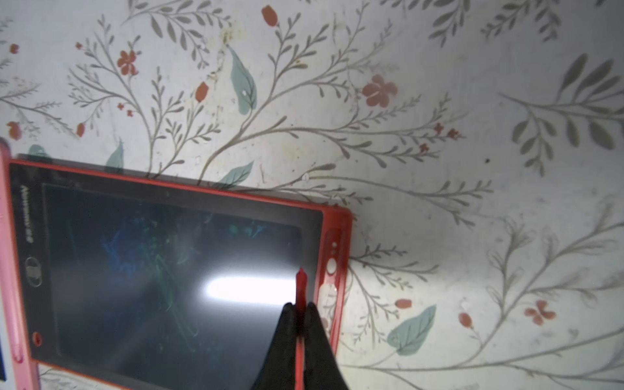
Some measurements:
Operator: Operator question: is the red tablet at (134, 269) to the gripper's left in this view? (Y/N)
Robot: Y
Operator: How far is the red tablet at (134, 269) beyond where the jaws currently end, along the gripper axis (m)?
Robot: 0.041m forward.
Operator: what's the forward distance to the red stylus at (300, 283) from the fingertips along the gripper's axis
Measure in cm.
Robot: 0.9cm.
